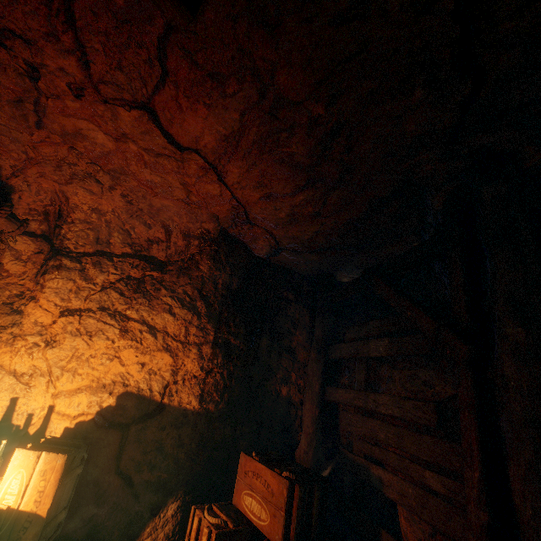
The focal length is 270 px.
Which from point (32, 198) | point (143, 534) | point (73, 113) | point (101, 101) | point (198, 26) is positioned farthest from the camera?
point (32, 198)

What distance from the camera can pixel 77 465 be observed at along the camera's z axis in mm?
3602

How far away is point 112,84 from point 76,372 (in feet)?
13.4

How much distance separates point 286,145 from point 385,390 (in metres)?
3.39

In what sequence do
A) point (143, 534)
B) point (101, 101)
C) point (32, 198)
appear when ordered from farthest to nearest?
point (32, 198)
point (143, 534)
point (101, 101)

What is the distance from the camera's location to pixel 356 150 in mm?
2602

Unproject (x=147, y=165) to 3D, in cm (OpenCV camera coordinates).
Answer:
(-153, -131, 337)

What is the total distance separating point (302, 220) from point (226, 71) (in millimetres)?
2093

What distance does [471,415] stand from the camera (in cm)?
214

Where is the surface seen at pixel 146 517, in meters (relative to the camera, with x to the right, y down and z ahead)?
(-1.62, 3.23, 3.53)

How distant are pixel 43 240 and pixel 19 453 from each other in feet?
9.76

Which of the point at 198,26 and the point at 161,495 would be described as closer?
the point at 198,26

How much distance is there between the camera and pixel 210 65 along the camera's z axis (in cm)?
211

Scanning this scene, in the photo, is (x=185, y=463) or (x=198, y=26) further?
(x=185, y=463)

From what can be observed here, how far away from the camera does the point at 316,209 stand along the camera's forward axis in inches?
141

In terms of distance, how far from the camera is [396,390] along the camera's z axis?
11.5ft

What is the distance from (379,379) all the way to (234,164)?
3598 mm

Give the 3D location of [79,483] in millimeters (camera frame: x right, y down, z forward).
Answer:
(-2701, 2999, 3816)

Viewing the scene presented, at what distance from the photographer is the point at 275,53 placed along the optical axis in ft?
6.30

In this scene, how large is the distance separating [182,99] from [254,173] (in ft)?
3.42

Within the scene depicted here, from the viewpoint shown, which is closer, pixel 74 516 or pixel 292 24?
pixel 292 24

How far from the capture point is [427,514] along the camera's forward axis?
2486 mm

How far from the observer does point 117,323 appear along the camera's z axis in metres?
4.43
